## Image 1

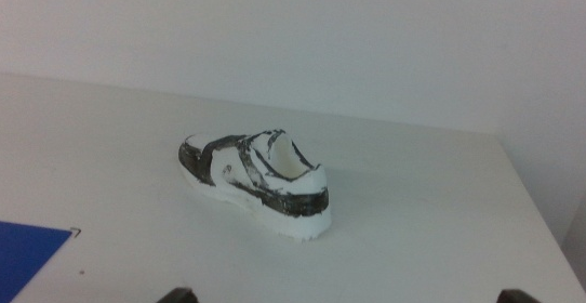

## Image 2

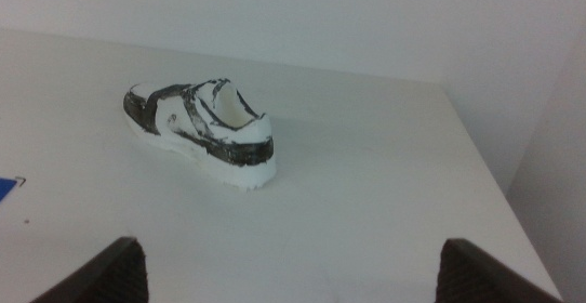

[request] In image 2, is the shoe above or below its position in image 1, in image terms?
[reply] above
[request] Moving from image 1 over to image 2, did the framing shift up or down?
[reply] down
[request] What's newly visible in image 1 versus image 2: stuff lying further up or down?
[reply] up
